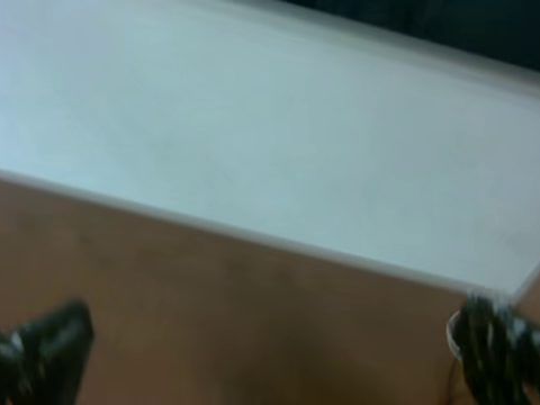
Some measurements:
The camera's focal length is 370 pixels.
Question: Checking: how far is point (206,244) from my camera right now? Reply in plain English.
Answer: Its depth is about 62.8 cm.

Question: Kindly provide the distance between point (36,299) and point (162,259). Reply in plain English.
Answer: Best guess: 17.7 cm.

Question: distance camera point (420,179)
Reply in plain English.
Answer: It's 60.3 cm away.

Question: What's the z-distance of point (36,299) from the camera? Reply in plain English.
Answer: It's roughly 46.9 cm from the lens.

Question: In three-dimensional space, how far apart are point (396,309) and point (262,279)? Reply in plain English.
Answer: I'd say 22.9 cm.

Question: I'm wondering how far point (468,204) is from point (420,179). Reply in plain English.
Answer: It comes to 10.1 cm.

